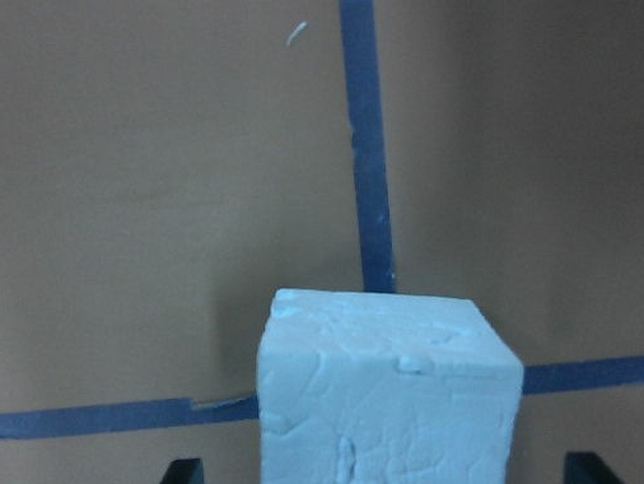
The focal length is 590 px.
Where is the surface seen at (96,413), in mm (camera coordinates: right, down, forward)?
(-74, 56, 194)

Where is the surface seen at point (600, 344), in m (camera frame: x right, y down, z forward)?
(0.089, 0.033, 0.186)

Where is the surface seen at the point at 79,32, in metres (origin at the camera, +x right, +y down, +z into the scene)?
(-0.070, -0.060, 0.173)

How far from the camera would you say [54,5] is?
0.565ft

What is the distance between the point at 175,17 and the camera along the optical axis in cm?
17.2

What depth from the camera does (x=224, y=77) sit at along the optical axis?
0.573 ft

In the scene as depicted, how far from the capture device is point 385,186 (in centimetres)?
17.9

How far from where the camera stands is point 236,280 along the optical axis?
0.18 meters

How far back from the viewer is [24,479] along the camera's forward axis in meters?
0.20

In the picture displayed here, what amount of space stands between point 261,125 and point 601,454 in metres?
0.15

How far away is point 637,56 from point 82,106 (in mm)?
163

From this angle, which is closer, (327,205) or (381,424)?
(381,424)

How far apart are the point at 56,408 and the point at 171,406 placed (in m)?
0.04

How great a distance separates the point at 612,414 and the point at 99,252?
6.81 inches

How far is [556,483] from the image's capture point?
0.640ft

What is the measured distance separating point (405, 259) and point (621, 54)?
87mm

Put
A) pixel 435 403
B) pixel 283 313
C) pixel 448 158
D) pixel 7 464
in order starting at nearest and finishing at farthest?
pixel 435 403, pixel 283 313, pixel 448 158, pixel 7 464

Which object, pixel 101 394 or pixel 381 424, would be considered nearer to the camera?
pixel 381 424

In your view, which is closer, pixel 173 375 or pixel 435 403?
pixel 435 403

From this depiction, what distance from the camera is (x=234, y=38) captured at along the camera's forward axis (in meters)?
0.17

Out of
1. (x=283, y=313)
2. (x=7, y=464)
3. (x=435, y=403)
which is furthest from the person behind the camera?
(x=7, y=464)

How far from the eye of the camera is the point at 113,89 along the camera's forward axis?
176 mm

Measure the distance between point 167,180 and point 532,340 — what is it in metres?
0.12
